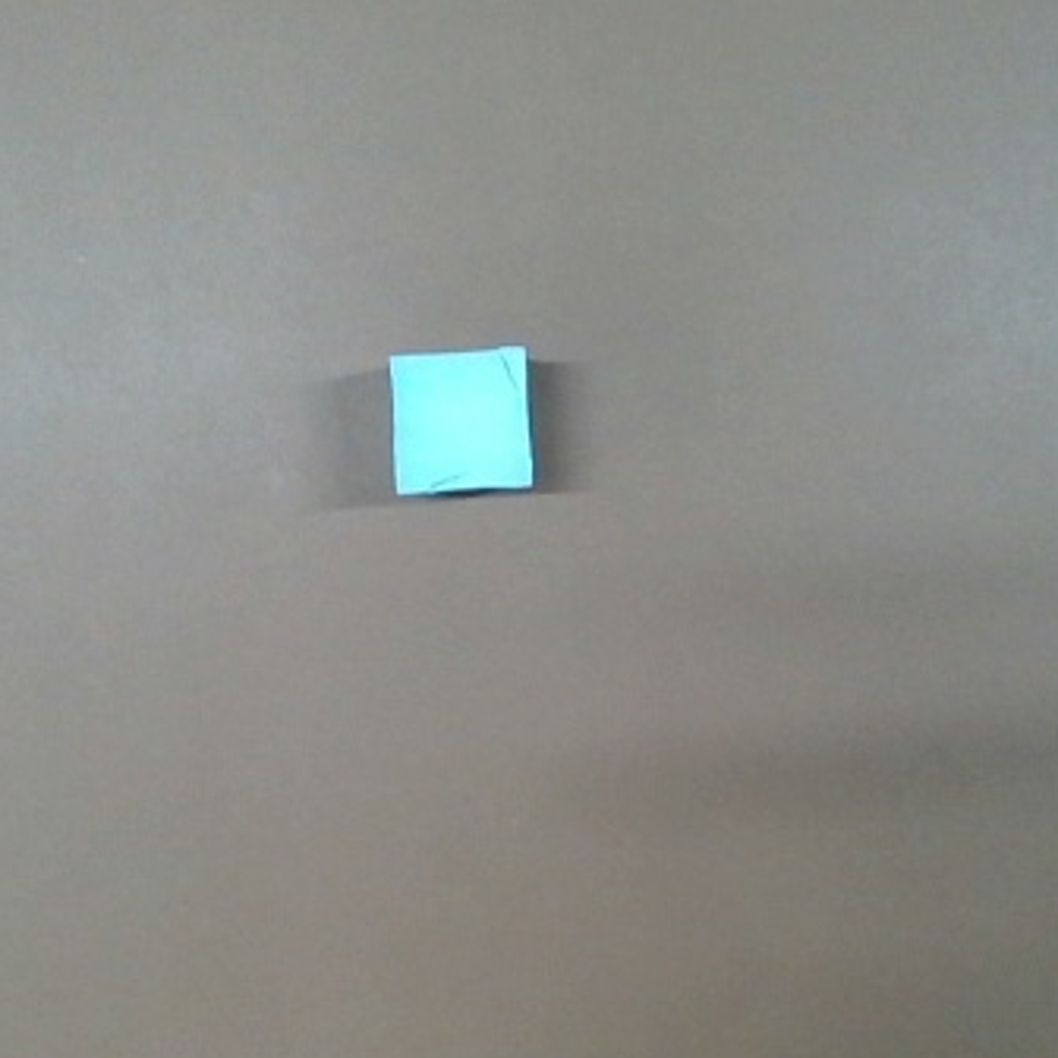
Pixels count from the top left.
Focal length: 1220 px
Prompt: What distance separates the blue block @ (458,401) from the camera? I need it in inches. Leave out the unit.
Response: 21.1

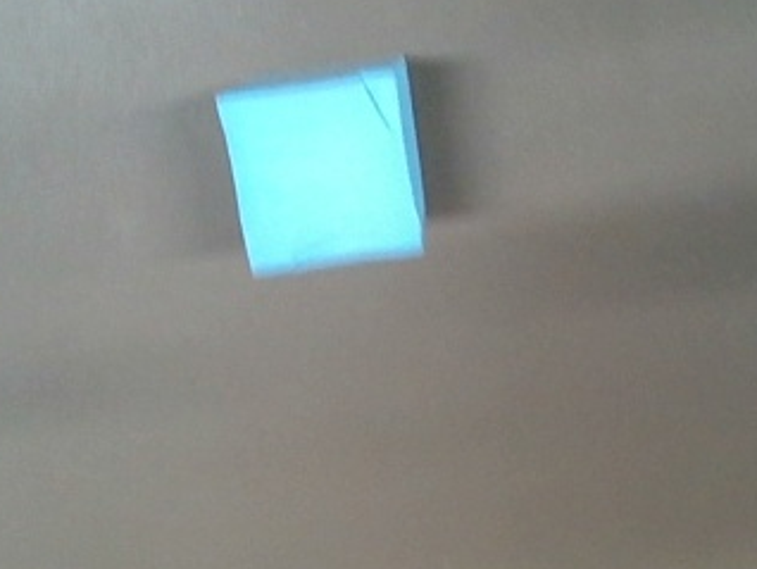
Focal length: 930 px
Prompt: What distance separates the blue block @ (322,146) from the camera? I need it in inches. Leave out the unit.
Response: 12.0

